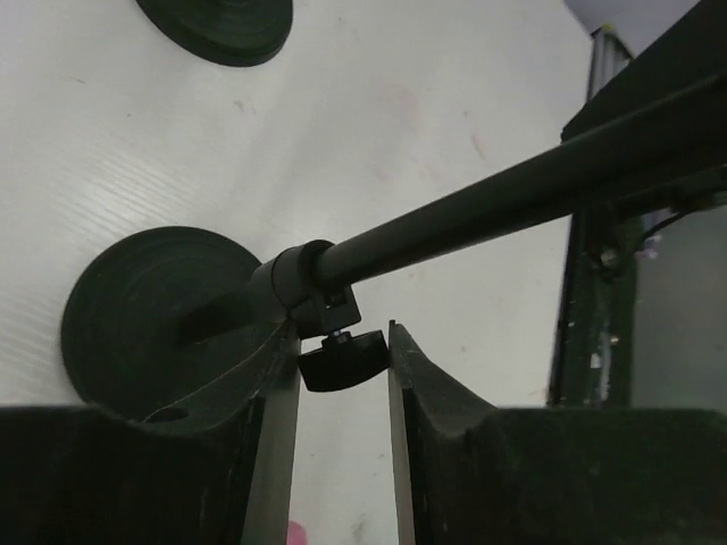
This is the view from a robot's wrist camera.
* **closer to camera (point x=245, y=55 vs point x=588, y=191):** Point x=588, y=191
* **point x=128, y=348 z distance from camera:** 220 mm
* **closest between point x=618, y=135 and point x=211, y=258:** Point x=618, y=135
